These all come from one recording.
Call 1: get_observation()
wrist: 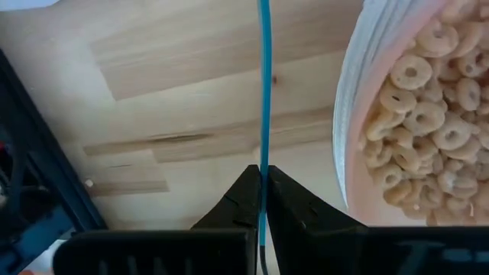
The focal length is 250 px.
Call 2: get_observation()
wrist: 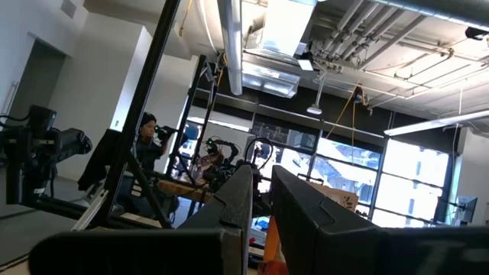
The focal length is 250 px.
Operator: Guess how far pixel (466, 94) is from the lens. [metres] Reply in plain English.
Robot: The estimated depth of pixel (466, 94) from the camera is 3.235 m.
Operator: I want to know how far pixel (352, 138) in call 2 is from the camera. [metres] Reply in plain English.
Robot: The range from the camera to pixel (352, 138) in call 2 is 4.372 m.
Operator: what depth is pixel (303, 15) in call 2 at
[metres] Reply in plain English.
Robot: Pixel (303, 15) in call 2 lies at roughly 2.453 m from the camera.
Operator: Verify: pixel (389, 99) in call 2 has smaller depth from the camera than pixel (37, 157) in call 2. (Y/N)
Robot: N
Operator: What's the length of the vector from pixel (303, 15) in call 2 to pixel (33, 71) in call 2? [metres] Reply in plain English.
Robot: distance from pixel (303, 15) in call 2 to pixel (33, 71) in call 2 is roughly 3.500 m
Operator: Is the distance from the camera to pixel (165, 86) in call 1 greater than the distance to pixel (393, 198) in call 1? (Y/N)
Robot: Y
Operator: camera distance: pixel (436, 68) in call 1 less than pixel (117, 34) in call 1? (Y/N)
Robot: Y
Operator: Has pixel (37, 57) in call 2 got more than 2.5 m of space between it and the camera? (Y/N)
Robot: Y
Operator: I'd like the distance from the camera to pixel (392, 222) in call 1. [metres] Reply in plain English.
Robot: The z-distance from the camera to pixel (392, 222) in call 1 is 0.155 m.
